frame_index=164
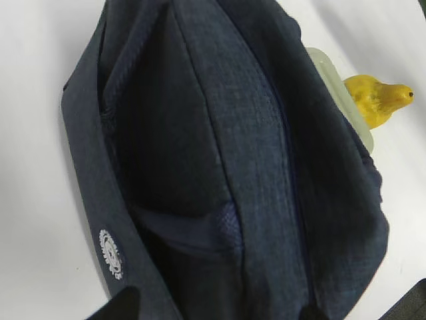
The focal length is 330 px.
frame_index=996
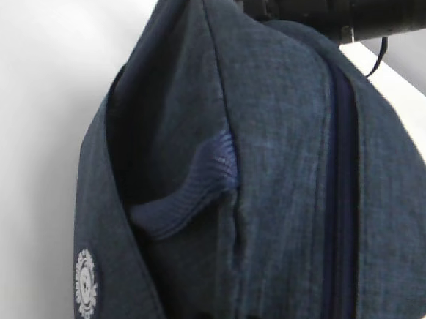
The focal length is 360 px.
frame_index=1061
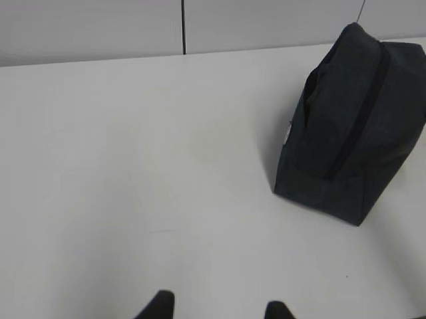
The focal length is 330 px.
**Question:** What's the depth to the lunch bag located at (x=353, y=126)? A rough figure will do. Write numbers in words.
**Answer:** thirty-five centimetres

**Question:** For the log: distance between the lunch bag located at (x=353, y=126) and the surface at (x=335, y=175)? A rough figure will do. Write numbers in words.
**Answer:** seven centimetres

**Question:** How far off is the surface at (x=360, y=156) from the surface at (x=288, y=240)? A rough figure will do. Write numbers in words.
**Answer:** fourteen centimetres

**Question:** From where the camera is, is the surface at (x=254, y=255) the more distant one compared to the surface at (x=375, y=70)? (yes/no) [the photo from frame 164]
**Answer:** no

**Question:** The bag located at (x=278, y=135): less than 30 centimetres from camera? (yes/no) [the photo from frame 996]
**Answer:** yes

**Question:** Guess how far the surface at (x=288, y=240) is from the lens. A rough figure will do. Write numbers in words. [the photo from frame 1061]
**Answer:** forty-two centimetres

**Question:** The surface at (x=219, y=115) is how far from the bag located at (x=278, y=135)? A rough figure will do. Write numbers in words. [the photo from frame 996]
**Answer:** two centimetres

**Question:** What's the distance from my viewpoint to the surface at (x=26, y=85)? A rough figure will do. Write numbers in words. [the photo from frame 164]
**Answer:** twenty-nine centimetres

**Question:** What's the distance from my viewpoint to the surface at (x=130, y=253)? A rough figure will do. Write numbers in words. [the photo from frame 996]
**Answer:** sixteen centimetres

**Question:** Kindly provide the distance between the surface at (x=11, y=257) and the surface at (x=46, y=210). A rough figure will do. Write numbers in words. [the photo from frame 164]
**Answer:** four centimetres

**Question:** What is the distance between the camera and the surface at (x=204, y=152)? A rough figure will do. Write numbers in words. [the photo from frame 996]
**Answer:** thirteen centimetres

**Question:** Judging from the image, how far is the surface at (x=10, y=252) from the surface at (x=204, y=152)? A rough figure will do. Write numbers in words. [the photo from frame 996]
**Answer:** eighteen centimetres

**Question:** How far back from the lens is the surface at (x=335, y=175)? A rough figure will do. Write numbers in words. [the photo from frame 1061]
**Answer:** thirty-nine centimetres

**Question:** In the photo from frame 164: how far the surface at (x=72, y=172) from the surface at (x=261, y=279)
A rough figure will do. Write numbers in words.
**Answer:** twenty centimetres

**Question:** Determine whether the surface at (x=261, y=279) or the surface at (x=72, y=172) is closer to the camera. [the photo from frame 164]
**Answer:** the surface at (x=261, y=279)

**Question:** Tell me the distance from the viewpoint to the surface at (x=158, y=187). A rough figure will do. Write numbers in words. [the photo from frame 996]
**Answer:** sixteen centimetres

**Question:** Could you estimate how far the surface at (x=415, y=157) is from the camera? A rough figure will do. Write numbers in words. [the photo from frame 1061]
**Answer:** fifty-one centimetres

